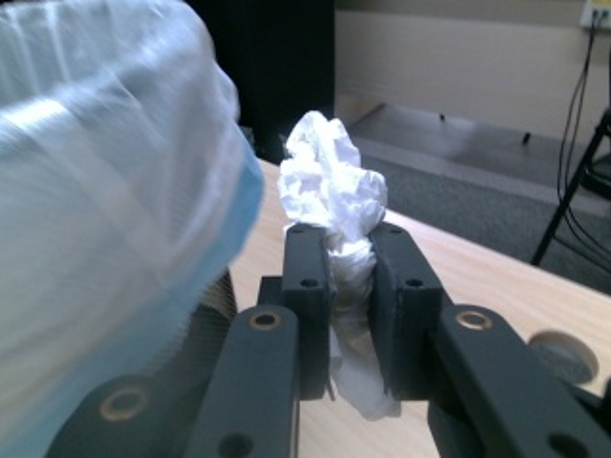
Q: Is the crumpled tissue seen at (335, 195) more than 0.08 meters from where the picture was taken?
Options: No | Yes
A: Yes
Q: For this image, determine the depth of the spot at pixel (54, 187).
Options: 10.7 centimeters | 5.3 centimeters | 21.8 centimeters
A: 10.7 centimeters
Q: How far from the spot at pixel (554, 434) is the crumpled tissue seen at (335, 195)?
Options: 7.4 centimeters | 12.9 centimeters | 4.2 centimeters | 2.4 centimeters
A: 7.4 centimeters
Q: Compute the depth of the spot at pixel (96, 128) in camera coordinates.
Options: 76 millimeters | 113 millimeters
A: 113 millimeters
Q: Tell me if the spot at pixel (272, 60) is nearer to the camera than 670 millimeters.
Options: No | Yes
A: No
